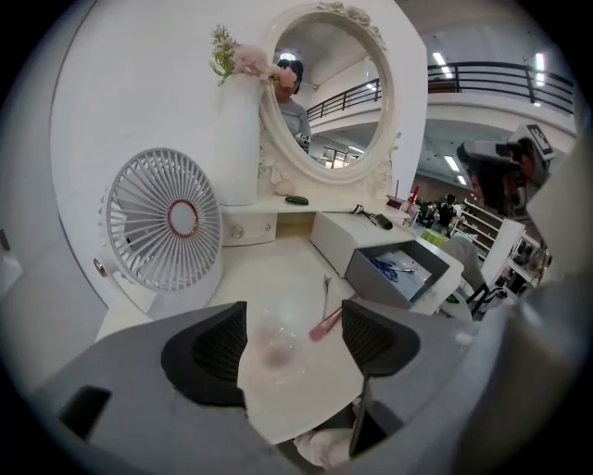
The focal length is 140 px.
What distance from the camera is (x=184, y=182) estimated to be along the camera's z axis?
129mm

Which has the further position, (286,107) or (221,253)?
(286,107)

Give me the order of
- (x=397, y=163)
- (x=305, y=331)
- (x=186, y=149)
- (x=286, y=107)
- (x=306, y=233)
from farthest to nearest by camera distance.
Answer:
1. (x=286, y=107)
2. (x=397, y=163)
3. (x=306, y=233)
4. (x=186, y=149)
5. (x=305, y=331)

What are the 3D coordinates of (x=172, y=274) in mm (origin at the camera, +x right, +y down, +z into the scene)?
(-120, 40, 108)

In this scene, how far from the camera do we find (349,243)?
23.2cm

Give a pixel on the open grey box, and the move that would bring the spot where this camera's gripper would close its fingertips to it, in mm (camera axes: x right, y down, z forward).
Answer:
(401, 271), offset (228, 31, 152)

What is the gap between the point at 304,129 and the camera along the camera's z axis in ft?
2.887

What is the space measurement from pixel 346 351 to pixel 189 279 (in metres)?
0.200

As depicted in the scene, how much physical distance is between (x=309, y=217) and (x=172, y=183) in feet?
1.231

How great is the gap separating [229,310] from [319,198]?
431 millimetres

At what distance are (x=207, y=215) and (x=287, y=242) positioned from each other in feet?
0.677

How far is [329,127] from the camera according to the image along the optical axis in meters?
3.775

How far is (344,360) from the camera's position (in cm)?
12.4

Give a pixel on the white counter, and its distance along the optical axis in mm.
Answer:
(269,273), 237 mm

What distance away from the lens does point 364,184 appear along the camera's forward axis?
1.641ft

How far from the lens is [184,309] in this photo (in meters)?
0.128

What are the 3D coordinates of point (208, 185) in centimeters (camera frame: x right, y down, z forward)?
(-12.0, -6.6, 16.7)

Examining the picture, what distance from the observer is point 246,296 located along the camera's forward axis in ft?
0.609

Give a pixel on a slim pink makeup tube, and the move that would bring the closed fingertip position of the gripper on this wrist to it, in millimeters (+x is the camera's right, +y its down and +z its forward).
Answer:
(325,324), offset (32, 67, 55)

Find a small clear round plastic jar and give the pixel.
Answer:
(274, 345)

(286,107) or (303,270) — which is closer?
(303,270)
